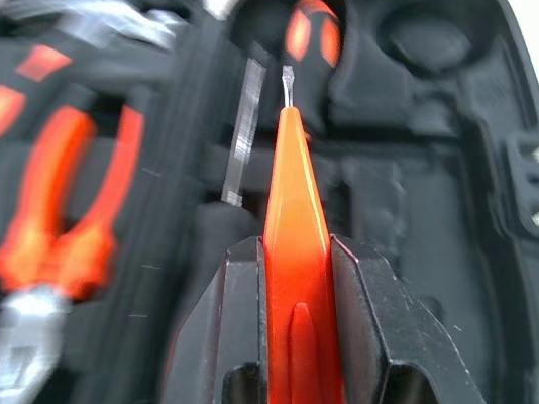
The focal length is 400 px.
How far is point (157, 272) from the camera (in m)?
0.14
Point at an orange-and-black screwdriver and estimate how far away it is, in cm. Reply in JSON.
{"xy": [311, 48], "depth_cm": 18.5}
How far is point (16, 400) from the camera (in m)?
0.13
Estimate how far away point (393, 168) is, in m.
0.15
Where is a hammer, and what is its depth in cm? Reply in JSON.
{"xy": [24, 86], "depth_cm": 18.9}
